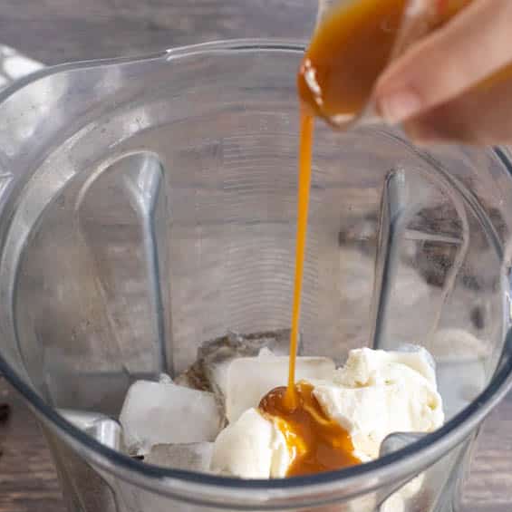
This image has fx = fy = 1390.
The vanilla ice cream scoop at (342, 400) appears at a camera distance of 428mm.
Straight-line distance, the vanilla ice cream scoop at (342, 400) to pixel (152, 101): 109mm.
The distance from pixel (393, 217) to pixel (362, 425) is 75mm.
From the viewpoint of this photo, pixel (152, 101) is 432mm away.
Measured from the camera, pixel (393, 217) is 456mm away.
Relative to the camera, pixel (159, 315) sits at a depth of 491mm.
